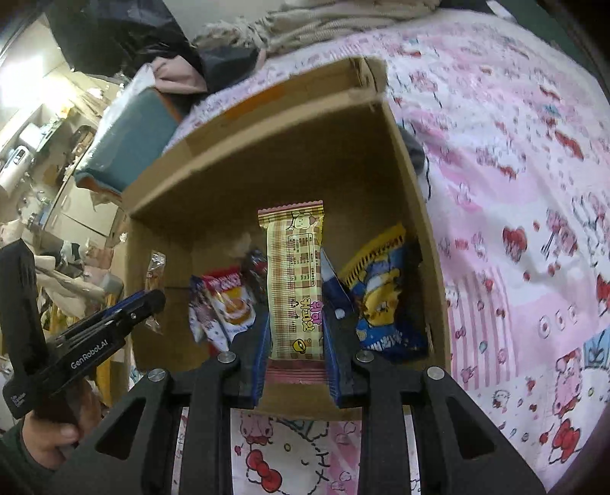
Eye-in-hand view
Q1. How much jaw opening does the yellow checked packet require? A rough figure will do. Tell me briefly.
A1. The yellow checked packet measures 1 inch across.

Q2. Checking: how far is the yellow checked packet at <293, 227> from the box at <320, 134>? A rough figure will do. Reply in plain English.
A2. Straight-line distance, the yellow checked packet at <293, 227> to the box at <320, 134>: 3 inches.

Q3. Which is nearest the camera out of the yellow checked packet and the box? Answer in a sentence.
A3. Between the yellow checked packet and the box, the one that comes first in depth is the yellow checked packet.

